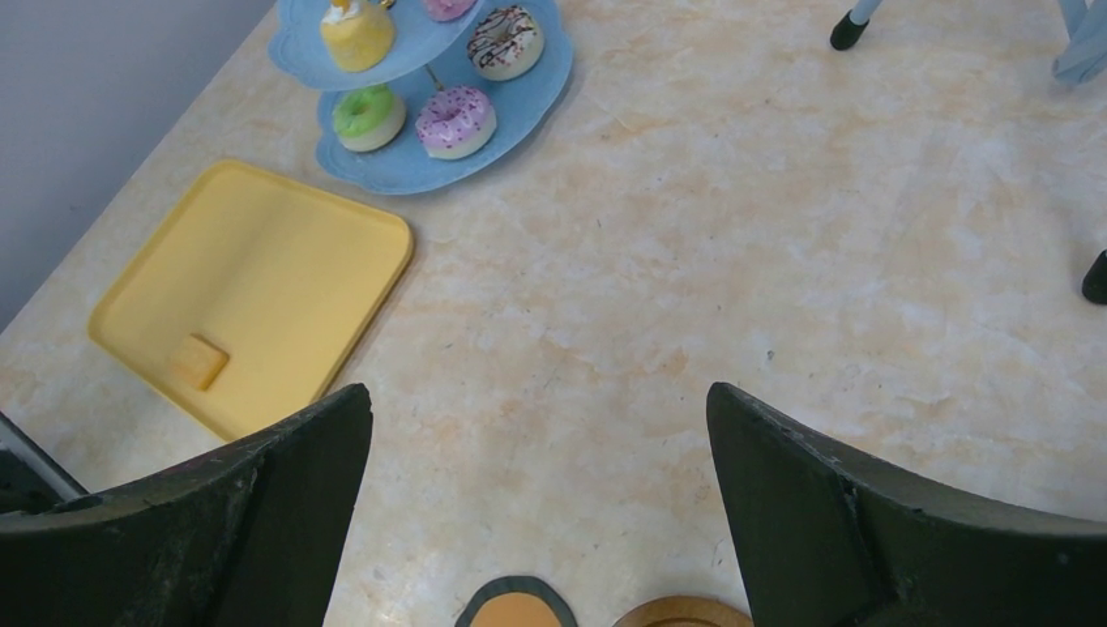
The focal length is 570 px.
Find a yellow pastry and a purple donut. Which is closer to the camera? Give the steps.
Yellow pastry: at (355, 29), depth ≈ 41.3 cm
Purple donut: at (454, 114), depth ≈ 47.2 cm
Comparison: 41.3 < 47.2
Answer: yellow pastry
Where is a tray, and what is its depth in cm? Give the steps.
Position in the image: (263, 271)
Opposite edges: (172, 400), (324, 192)
Size in pixels = √((324 − 172)² + (400 − 192)²) = 258 px
True size ≈ 22.3 cm
Distance from the camera = focal length × true size ÷ size in pixels = 570 × 22.3 ÷ 258 = 49.3 cm
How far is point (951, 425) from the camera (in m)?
0.297
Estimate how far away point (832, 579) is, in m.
0.084
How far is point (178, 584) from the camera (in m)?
0.071
